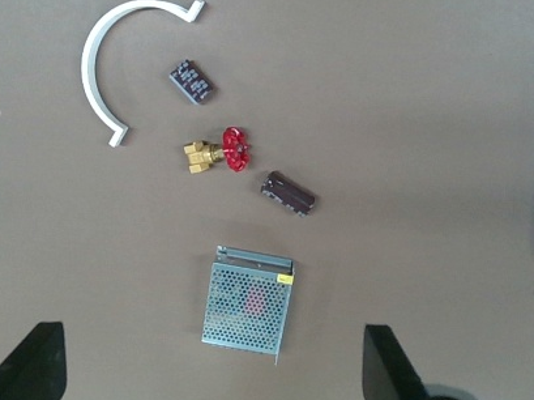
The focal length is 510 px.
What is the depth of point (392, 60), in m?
0.585
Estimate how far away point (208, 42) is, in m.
0.595
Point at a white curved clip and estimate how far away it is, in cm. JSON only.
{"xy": [187, 15], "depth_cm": 56.9}
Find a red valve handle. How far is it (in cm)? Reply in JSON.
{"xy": [236, 156], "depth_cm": 57.8}
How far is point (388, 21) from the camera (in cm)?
57.6
